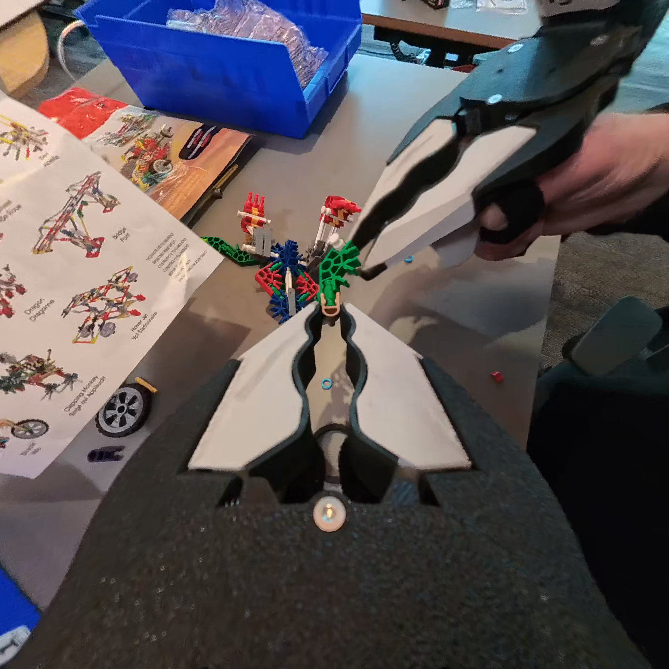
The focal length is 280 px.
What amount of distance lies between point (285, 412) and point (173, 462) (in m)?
0.03

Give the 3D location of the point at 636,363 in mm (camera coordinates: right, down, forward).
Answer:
(716, 68, 666)

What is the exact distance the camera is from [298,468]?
0.07m

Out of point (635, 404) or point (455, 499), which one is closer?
point (455, 499)

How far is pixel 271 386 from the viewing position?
0.08 m

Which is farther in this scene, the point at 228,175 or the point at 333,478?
the point at 228,175

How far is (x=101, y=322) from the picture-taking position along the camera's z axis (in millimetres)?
168

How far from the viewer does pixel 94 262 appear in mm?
168

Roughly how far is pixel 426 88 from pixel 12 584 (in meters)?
0.69

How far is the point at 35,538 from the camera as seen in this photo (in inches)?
8.44

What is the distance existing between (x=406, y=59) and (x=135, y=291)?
212.5 cm

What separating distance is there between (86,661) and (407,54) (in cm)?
229.8

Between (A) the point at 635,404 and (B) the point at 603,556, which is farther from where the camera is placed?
(A) the point at 635,404

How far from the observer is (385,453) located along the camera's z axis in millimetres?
66

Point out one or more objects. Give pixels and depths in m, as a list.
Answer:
- tan clip [330, 309]: 0.142 m
- desk [452, 307]: 0.277 m

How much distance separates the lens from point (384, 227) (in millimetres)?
154

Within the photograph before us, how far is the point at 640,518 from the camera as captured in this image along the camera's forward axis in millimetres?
168

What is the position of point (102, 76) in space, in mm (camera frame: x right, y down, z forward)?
(-384, -427, 465)
